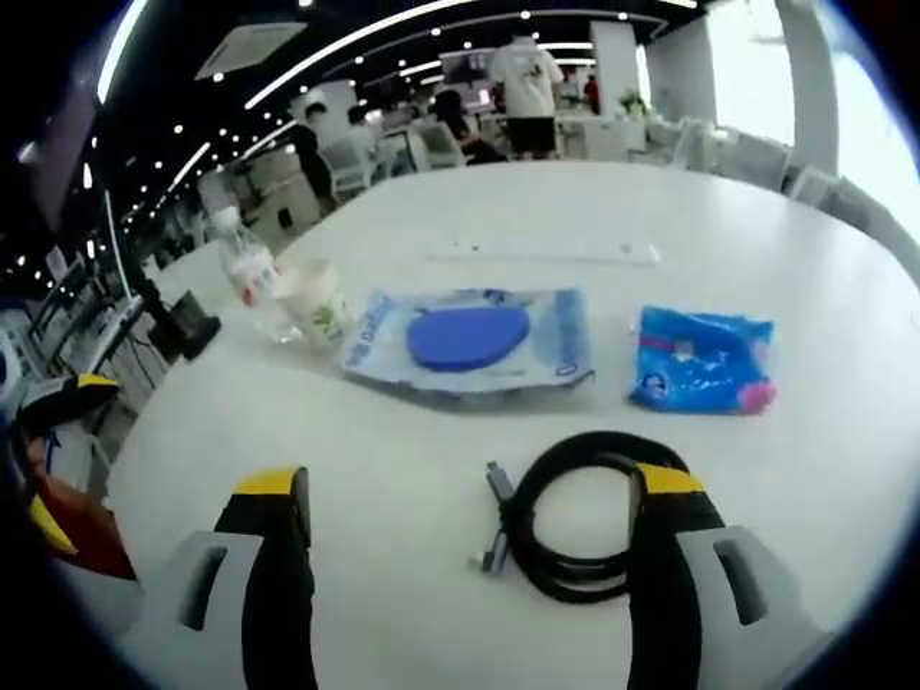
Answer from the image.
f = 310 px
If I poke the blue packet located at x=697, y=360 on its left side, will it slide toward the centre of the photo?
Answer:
no
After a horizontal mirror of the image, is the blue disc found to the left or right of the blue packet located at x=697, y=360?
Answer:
right
